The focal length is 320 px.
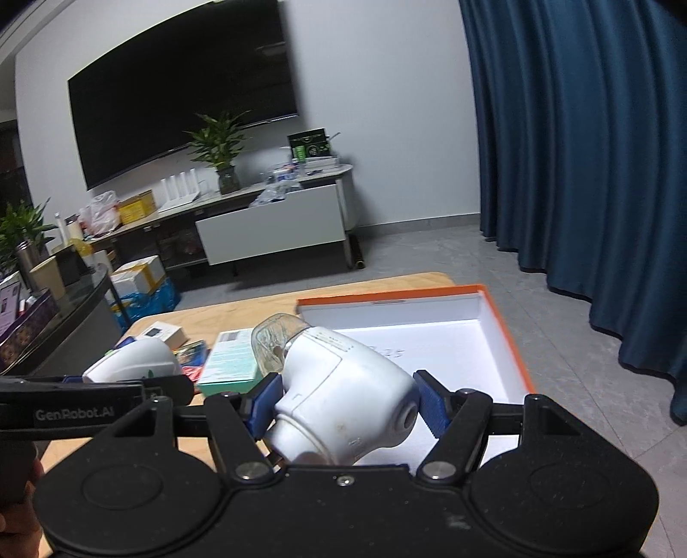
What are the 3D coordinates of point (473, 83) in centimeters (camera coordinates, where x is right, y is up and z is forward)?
(60.3, 104.7, 117.5)

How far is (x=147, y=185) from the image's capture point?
148.7 centimetres

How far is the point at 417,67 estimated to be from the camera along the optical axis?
1243 millimetres

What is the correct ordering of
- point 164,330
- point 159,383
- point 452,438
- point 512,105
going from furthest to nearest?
point 512,105 → point 164,330 → point 159,383 → point 452,438

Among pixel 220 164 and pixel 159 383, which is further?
pixel 220 164

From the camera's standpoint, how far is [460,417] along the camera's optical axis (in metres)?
0.077

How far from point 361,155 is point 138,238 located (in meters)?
1.207

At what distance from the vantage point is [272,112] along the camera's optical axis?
1314 millimetres

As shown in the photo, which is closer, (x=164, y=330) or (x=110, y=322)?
(x=164, y=330)

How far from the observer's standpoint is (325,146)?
139.4cm

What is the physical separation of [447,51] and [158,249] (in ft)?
5.748

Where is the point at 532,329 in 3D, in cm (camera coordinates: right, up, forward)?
(58.9, -8.7, 89.5)

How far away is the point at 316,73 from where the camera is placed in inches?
50.16

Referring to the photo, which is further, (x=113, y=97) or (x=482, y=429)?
(x=113, y=97)

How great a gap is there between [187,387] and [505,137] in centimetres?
144.3

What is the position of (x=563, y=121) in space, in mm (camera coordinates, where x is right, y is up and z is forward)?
(703, 588, 736)

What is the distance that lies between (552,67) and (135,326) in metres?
1.396

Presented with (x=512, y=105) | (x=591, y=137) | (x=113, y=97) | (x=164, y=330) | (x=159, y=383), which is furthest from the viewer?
(x=113, y=97)

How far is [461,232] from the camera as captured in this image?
5.425 feet

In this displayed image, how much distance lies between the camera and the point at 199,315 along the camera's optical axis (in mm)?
499

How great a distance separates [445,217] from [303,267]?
84.1cm

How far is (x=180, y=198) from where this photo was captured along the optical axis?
4.903 feet

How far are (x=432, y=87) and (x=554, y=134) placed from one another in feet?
2.411
